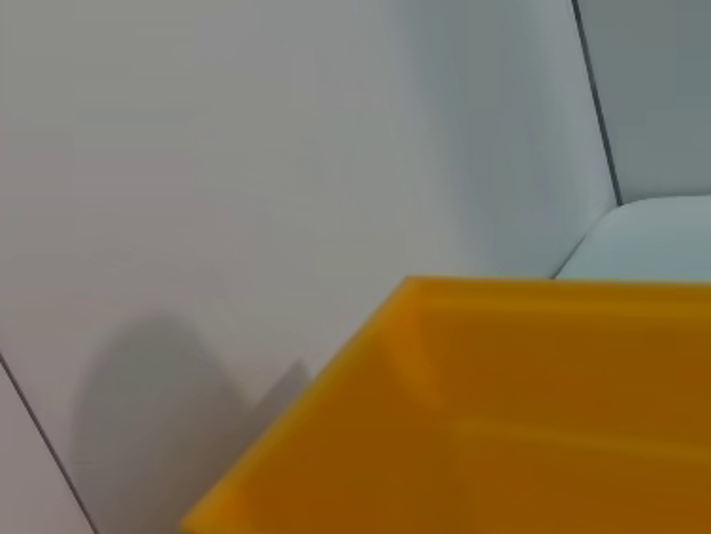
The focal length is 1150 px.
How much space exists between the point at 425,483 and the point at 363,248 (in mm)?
130

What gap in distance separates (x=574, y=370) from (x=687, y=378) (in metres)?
0.037

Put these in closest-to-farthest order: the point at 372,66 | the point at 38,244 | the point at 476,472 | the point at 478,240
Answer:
the point at 38,244 < the point at 476,472 < the point at 372,66 < the point at 478,240

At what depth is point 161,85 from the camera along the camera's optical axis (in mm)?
412

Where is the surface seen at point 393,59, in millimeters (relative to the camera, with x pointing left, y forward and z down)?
(-17, 518, -92)

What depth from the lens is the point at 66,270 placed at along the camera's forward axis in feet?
1.249

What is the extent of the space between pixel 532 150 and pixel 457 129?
0.070m

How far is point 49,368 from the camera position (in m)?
0.377

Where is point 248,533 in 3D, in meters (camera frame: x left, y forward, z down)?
(0.030, 0.319, 0.075)

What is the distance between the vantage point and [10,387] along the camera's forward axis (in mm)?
365

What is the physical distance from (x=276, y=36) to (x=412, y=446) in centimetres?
17.1

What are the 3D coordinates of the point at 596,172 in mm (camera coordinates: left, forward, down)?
(-138, 670, -54)

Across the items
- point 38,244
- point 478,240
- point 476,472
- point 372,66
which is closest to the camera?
point 38,244

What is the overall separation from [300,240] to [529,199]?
0.602 ft

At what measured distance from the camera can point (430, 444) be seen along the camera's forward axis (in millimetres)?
417

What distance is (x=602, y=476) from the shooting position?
0.400 m

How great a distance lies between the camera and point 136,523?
408 mm

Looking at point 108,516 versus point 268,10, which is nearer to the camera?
point 108,516

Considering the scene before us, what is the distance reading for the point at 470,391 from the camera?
16.17 inches

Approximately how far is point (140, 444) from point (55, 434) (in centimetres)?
3.8

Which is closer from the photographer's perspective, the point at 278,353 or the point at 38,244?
the point at 38,244

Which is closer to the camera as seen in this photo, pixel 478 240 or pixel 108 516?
pixel 108 516

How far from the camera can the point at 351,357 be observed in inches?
15.19
